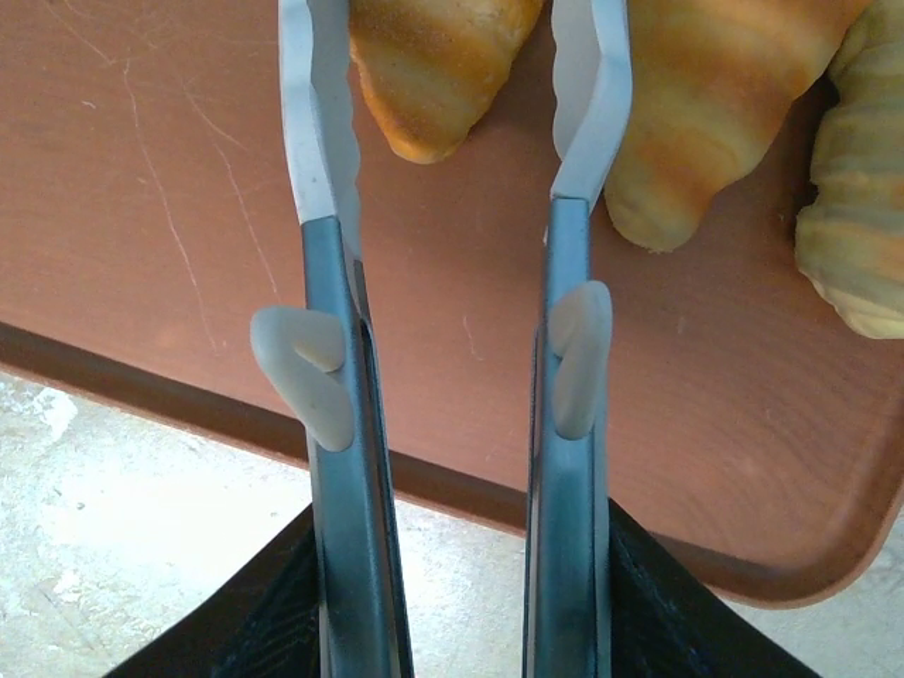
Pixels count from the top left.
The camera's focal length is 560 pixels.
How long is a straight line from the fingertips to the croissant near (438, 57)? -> 11.2 centimetres.
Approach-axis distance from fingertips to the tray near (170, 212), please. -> 9.8 centimetres.
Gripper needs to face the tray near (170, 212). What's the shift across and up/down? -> Left by 9.0 centimetres; up by 2.8 centimetres.
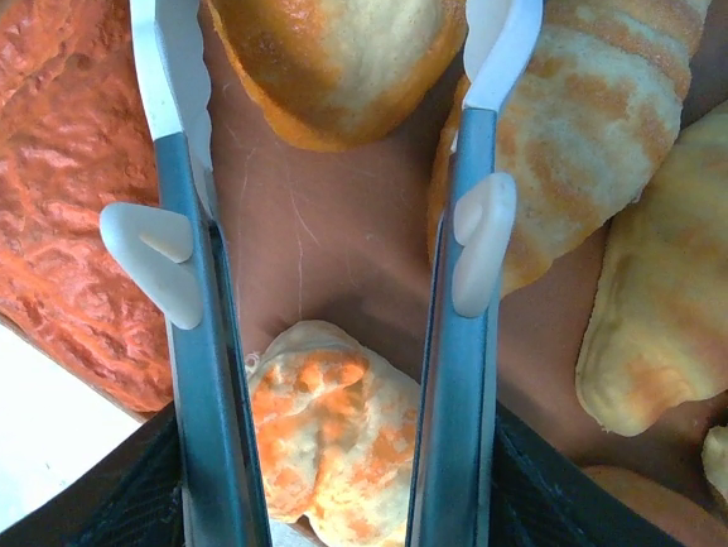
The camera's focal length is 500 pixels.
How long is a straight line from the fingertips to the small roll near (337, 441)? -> 5.5 centimetres.
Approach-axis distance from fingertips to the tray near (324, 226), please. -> 9.6 centimetres.
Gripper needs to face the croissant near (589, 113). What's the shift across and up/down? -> Right by 7.2 centimetres; up by 4.3 centimetres.
